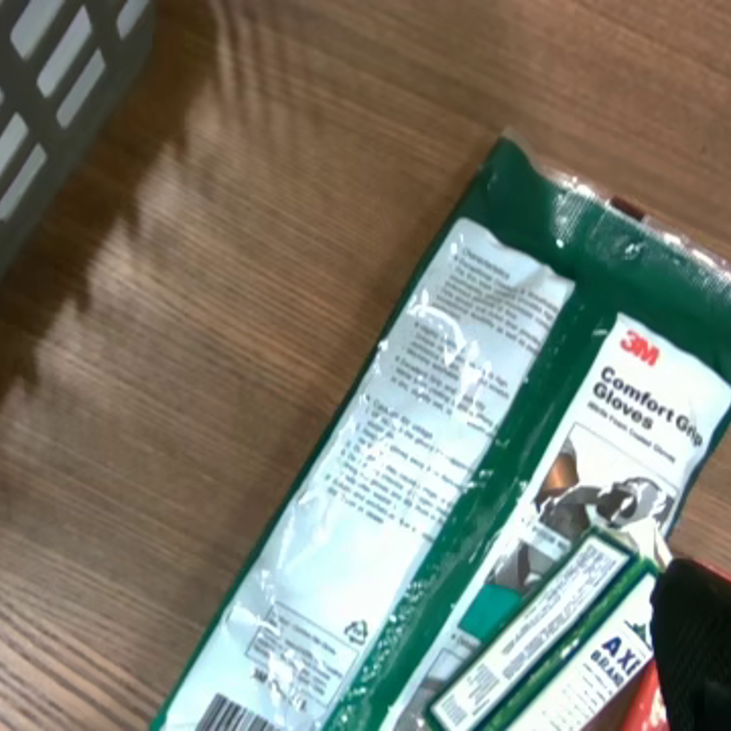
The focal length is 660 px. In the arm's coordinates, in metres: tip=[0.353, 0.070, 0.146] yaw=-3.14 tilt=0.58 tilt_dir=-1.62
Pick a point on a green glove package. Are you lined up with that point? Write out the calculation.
Green glove package: pixel (543, 403)
Going straight down, the gripper lands at: (302, 510)
Gap right in the picture: about 0.087 m
Gap up in the picture: about 0.039 m
Picture right, in the arm's axes = (cos(yaw), sin(yaw)) = (cos(-3.14), sin(-3.14)) = (-1.000, -0.002)
Picture up, in the arm's axes = (-sin(yaw), cos(yaw)) = (0.002, -1.000)
Move = gap right * picture right + gap up * picture up = 0.087 * (-1.000, -0.002) + 0.039 * (0.002, -1.000) = (-0.087, -0.039) m
Goal = tip + move = (0.353, 0.070) + (-0.087, -0.039) = (0.266, 0.031) m
Length of the move = sqrt((-0.087)^2 + (-0.039)^2) = 0.095 m
Lined up (within 0.02 m)? 0.095 >= 0.02, so no
